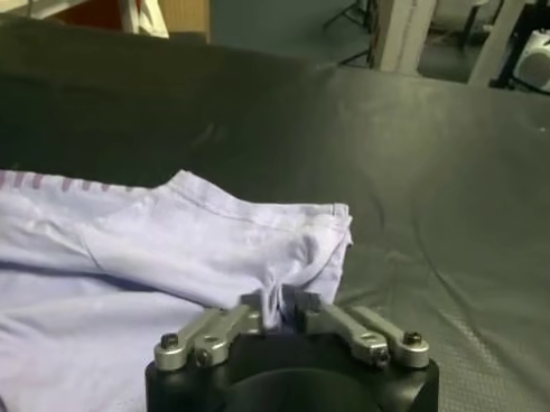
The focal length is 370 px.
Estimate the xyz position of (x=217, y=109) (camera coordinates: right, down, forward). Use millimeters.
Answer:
(-67, -114, 433)

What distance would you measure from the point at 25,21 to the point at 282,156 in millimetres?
560

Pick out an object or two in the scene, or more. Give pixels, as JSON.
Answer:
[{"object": "sleeve", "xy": [276, 303]}]

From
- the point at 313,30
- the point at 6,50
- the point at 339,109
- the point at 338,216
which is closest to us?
the point at 338,216

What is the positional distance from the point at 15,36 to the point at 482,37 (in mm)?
3383

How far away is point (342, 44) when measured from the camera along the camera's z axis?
9.296 ft

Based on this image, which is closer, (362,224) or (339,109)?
(362,224)

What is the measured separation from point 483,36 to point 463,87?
3.120 meters

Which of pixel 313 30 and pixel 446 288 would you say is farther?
pixel 313 30

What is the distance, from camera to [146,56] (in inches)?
20.86

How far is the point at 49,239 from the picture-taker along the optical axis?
25.5 centimetres

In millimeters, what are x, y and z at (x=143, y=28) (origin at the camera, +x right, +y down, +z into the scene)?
(-424, -573, 1178)

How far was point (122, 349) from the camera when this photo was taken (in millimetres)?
232

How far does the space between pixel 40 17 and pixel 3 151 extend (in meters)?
0.634

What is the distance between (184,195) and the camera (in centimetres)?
29.0

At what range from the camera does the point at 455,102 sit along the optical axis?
0.474 m

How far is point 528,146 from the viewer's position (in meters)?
0.409

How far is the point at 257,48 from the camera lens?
2.691 m
